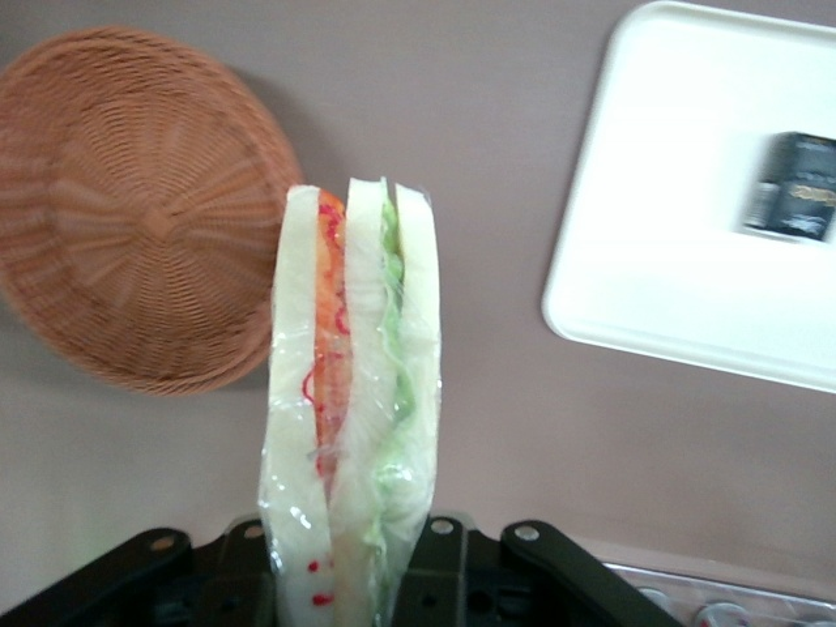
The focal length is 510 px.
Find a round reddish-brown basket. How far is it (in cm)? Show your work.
Location: (149, 170)
Opposite edges: (150, 34), (150, 392)
Apparent span = 392 - 34 = 358 px
True span ~ 29.2 cm
Distance from the camera = focal length * true span / apparent span = 510 * 29.2 / 358 = 41.6 cm
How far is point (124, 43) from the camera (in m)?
0.36
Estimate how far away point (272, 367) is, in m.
0.11
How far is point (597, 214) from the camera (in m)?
0.43
